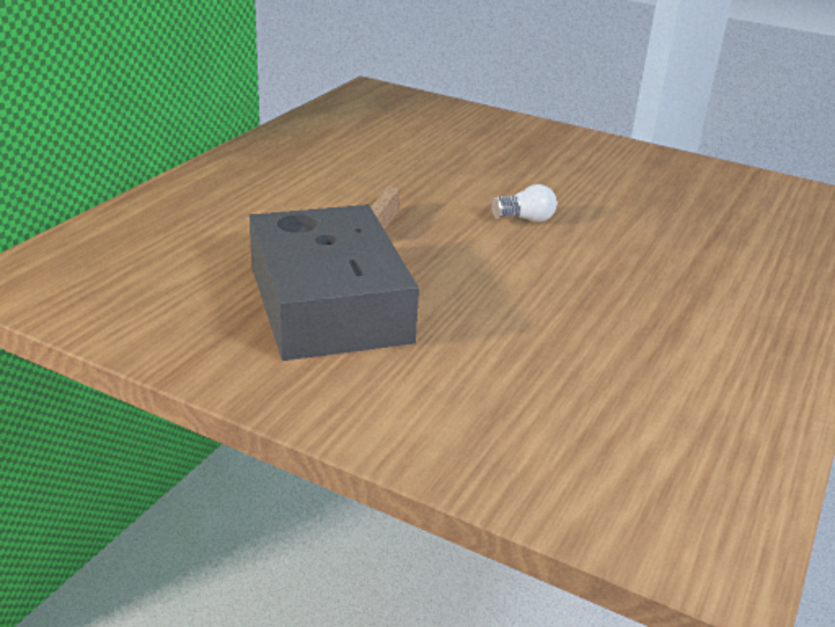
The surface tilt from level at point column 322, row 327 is 90°.
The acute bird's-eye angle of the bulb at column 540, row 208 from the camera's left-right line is 20°.
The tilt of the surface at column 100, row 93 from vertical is 0°.
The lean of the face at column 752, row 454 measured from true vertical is 90°.
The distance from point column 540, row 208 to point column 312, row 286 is 35 cm.
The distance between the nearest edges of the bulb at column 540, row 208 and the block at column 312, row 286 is 17 cm.
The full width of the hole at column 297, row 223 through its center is 4 cm.
